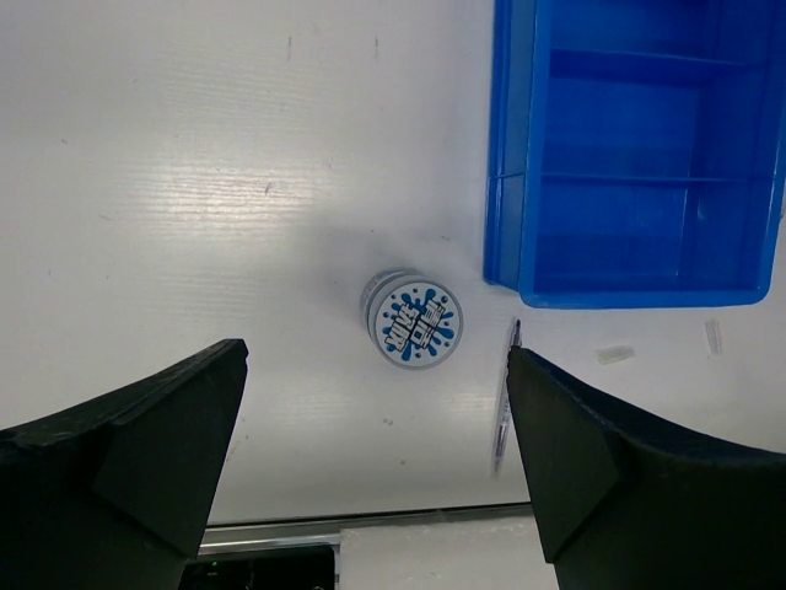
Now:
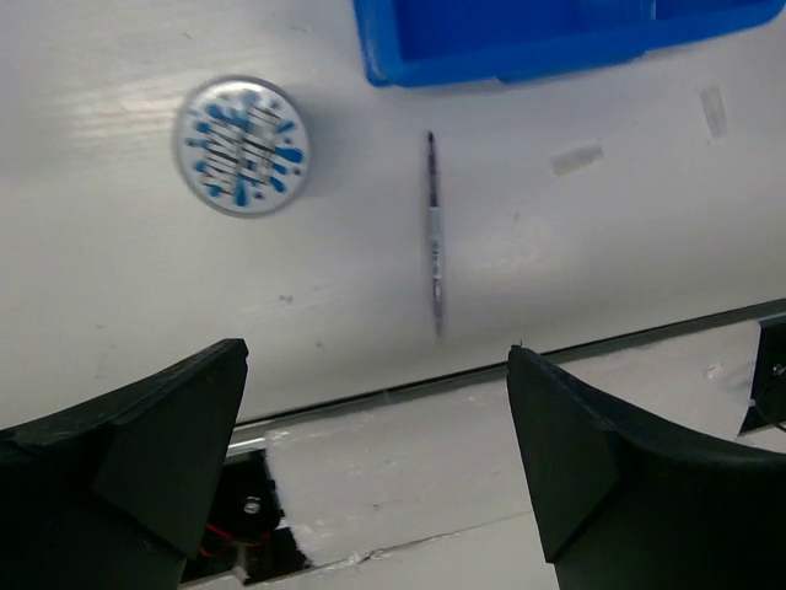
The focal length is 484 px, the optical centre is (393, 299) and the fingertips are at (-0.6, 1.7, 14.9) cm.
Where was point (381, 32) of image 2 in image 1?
[525, 270]
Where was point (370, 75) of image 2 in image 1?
[487, 277]
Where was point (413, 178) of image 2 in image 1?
[501, 351]
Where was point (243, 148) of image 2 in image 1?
[417, 323]
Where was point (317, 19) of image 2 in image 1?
[459, 234]
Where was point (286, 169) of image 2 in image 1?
[441, 341]
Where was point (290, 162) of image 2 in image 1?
[444, 337]
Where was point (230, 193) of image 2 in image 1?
[400, 350]
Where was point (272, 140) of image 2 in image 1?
[436, 322]
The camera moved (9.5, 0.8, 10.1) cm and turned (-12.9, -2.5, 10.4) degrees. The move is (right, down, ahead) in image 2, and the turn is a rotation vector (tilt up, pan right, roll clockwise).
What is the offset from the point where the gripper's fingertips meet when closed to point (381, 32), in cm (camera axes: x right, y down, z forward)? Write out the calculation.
In image 1: (525, 270)
Lens distortion: small
Without the rotation = (525, 270) rotated by (12.9, 2.5, -10.4) degrees = (536, 129)
Shift in x = 536 - 381 = 155 px
Pixels from centre = 536 - 393 = 143 px
Depth = (focal length × move right - pixels from centre × move ahead) / shift = (484 × 9.5 - 143 × 10.1) / 155 = (4598 - 1444.3) / 155 = 3153.7 / 155 = 20.3 cm
Right of the camera = (x - centre x) × depth / focal length = (381 - 393) × 20.3 / 484 = -0.5 cm
Down from the camera = (y - centre y) × depth / focal length = (32 - 299) × 20.3 / 484 = -11.2 cm
From the fingertips = (right, down, depth) - fingertips = (-0.5, -11.2, 20.3) - (-0.6, 1.7, 14.9) = (0.1, -12.9, 5.4) cm
Would the fingertips close on that exact spot? no
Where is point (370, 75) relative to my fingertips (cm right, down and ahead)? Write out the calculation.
In image 1: (487, 277)
Lens distortion: small
Without the rotation = (487, 277) rotated by (12.9, 2.5, -10.4) degrees = (497, 145)
Shift in x = 497 - 370 = 127 px
Pixels from centre = 497 - 393 = 104 px
Depth = (focal length × move right - pixels from centre × move ahead) / shift = (484 × 9.5 - 104 × 10.1) / 127 = (4598 - 1050.4) / 127 = 3547.6 / 127 = 27.9 cm
Right of the camera = (x - centre x) × depth / focal length = (370 - 393) × 27.9 / 484 = -1.3 cm
Down from the camera = (y - centre y) × depth / focal length = (75 - 299) × 27.9 / 484 = -12.9 cm
From the fingertips = (right, down, depth) - fingertips = (-1.3, -12.9, 27.9) - (-0.6, 1.7, 14.9) = (-0.7, -14.6, 13.0) cm
Would the fingertips close on that exact spot? no
